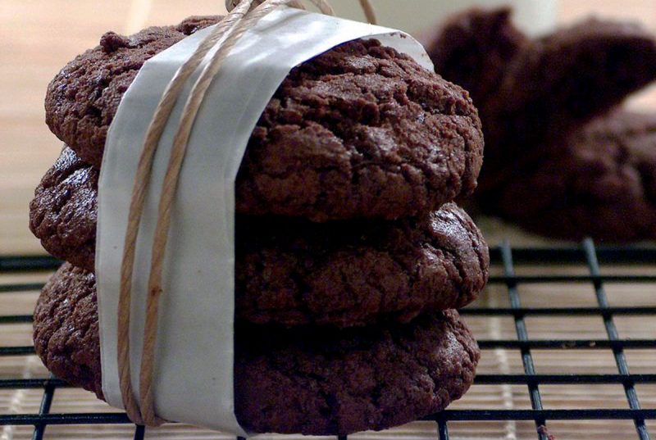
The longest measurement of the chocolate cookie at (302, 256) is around 2.9 in.
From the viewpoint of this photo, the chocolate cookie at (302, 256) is 9.3 in away.
